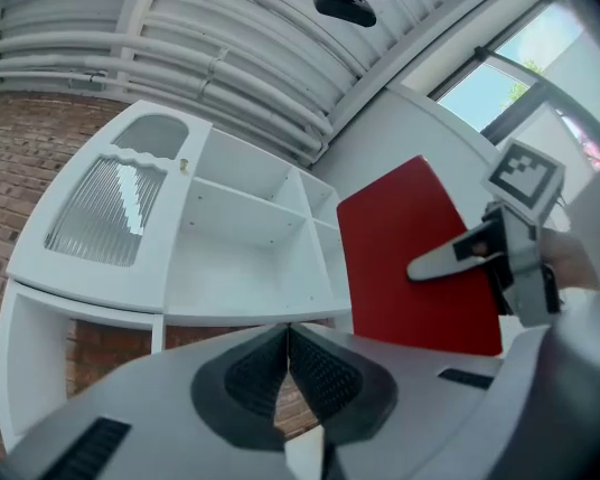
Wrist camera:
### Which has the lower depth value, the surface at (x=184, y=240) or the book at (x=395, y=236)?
the book at (x=395, y=236)

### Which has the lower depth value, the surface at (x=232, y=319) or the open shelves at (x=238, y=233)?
the surface at (x=232, y=319)

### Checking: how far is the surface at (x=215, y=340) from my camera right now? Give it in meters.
0.076 m

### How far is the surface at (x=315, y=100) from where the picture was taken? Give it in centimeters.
115.2 cm

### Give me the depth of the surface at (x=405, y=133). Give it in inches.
34.2 in

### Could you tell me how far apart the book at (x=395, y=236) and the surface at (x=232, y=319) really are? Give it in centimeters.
31.7 cm

